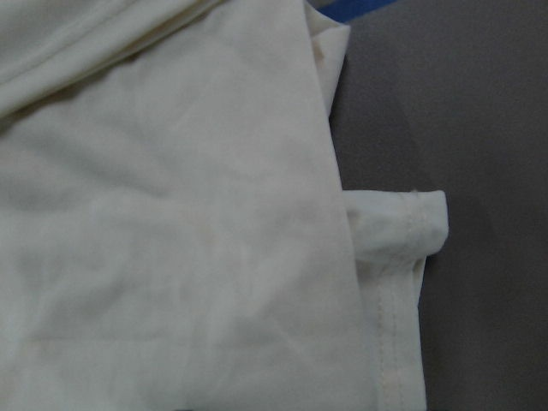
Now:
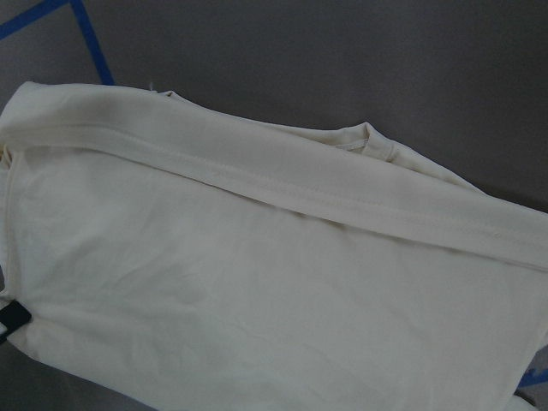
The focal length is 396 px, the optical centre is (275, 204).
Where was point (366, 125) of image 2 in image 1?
out of view
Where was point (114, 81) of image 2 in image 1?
out of view
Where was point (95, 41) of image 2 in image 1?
out of view
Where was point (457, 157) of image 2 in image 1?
out of view
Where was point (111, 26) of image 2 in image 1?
out of view
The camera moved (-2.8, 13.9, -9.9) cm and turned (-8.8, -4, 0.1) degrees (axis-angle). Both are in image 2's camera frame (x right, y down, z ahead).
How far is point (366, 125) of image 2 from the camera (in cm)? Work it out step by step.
In image 1: out of view, so can't triangulate
Depth ≈ 28.0 cm
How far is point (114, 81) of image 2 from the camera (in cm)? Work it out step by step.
In image 1: out of view, so can't triangulate
Depth ≈ 30.8 cm
